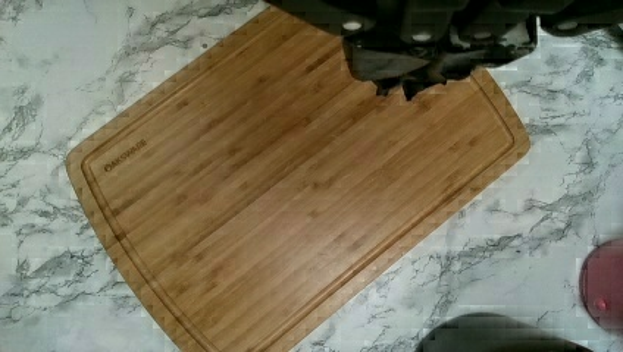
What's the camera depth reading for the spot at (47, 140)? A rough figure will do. 49 centimetres
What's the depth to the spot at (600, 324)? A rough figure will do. 45 centimetres
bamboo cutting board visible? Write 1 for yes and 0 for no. 1
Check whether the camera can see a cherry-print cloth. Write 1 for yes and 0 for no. 0
